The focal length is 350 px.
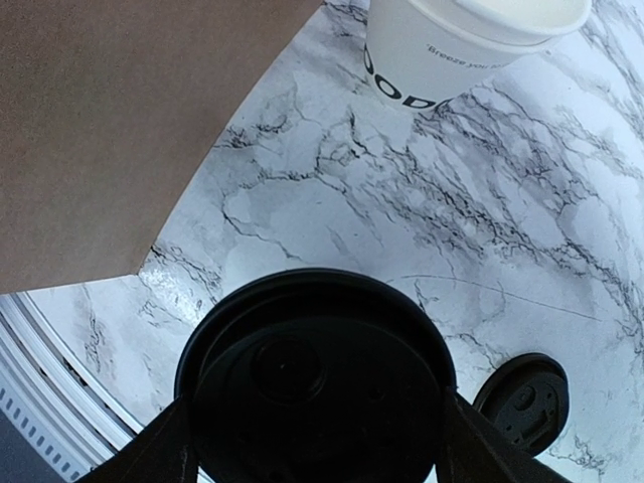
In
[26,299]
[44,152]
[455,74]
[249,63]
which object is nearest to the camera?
[44,152]

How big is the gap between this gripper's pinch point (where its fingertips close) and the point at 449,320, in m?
0.14

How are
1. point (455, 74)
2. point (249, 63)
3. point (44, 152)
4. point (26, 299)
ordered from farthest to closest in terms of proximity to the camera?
1. point (26, 299)
2. point (249, 63)
3. point (455, 74)
4. point (44, 152)

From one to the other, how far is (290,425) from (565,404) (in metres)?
0.23

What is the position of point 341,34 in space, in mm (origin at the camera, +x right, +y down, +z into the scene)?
(19, -136, 205)

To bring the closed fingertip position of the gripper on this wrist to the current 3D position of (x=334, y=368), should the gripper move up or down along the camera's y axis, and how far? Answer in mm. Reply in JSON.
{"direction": "up", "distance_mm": 18}

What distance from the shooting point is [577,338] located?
211mm

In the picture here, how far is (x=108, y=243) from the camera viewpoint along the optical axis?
149 mm

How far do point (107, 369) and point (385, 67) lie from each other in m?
0.26

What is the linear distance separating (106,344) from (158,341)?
0.138ft

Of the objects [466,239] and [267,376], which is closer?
[267,376]

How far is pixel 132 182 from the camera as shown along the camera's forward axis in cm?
14.2

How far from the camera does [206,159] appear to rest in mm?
202

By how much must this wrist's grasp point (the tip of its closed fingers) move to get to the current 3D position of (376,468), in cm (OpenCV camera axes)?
(1.7, 1.4, -0.9)

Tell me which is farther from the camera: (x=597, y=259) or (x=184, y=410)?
(x=597, y=259)

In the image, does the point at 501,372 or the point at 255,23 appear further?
the point at 501,372

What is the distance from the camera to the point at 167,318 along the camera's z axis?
0.659 feet

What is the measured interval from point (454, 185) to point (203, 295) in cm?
17.0

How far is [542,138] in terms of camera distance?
20.9cm

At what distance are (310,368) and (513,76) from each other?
0.808ft

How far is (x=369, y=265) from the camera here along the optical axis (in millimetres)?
205

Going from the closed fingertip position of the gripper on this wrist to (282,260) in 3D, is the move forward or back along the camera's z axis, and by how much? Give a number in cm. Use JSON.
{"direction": "forward", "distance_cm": 11.0}

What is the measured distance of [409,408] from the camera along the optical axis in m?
0.09

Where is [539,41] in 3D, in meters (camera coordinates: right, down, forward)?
(0.079, -0.068, 0.089)

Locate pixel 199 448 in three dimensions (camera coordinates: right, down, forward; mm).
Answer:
(-33, 61, 85)

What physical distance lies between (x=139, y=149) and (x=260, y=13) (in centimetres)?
9.1

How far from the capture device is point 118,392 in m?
0.20
